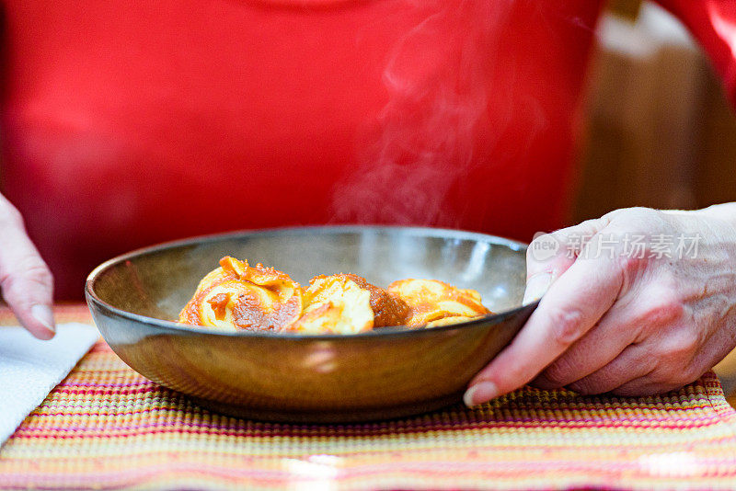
[request] longest dimension the food in bowl at (x=320, y=302)
Report lengths in cm. A rough figure will do.
[reply] 14
[request] wondering how long the shallow brown bowl at (x=314, y=359) is
Report lengths in cm. A rough figure will do.
[reply] 18
[request] How do the shallow brown bowl at (x=314, y=359) and the food in bowl at (x=320, y=302) compare, which is closer to the camera?
[reply] shallow brown bowl
[request] At what distance from the camera does the dumpling at (x=245, y=299) appear in cm? A rough figure will do.
[reply] 51
